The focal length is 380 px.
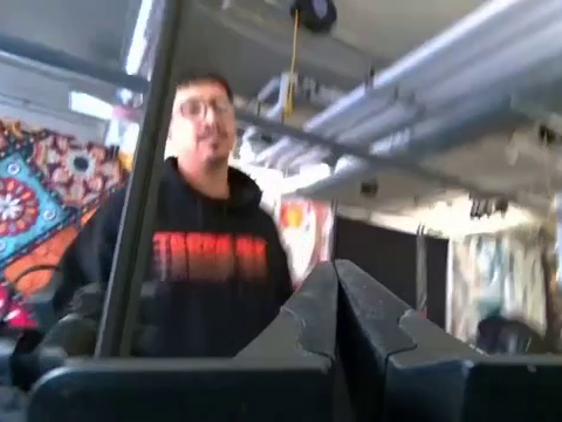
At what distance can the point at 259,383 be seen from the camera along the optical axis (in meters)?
0.04

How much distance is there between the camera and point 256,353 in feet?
0.19

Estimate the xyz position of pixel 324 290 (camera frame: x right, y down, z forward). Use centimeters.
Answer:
(0.9, 1.7, 8.0)

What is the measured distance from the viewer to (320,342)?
6.0cm

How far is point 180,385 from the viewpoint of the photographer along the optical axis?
35 mm

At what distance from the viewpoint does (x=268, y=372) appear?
35mm

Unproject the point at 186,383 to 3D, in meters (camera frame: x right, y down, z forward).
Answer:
(-0.009, 0.016, 0.035)

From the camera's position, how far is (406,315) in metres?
0.07

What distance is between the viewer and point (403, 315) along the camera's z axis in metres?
0.07

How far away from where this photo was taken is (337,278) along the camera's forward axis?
3.45 inches
